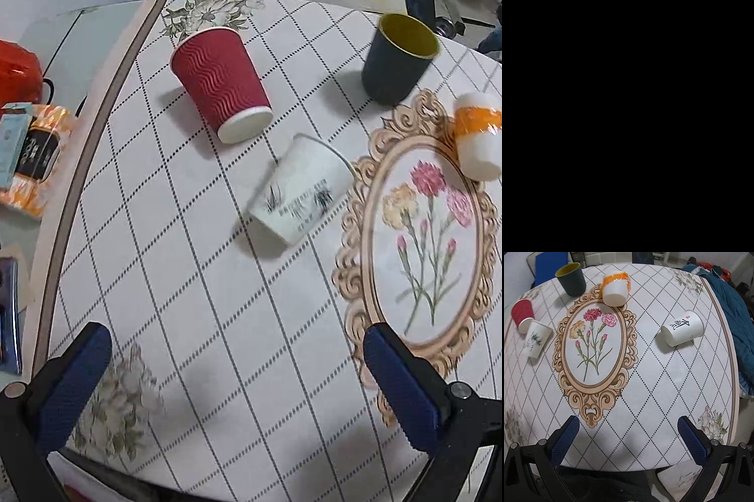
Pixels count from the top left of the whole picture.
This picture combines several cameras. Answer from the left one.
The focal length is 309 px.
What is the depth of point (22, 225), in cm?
34.8
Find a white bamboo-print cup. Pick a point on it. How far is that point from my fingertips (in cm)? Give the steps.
Where the fingertips would meet: at (235, 314), depth: about 13.1 cm
White bamboo-print cup: at (298, 196), depth: about 25.8 cm
Ahead = object depth - fingertip depth = 25.8 - 13.1 = 12.7 cm
Right of the fingertips: about 5.4 cm
Down from the fingertips: about -6.6 cm
Total distance = sqrt(ahead^2 + right^2 + down^2) = sqrt(12.7^2 + 5.4^2 + (-6.6)^2) = 15.3 cm
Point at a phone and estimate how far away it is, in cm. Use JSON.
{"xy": [2, 309], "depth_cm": 31.8}
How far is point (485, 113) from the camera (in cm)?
24.6
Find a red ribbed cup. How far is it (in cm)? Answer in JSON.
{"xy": [220, 83], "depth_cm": 27.7}
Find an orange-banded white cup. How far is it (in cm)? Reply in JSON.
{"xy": [479, 137], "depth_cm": 25.2}
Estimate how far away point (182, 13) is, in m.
0.389
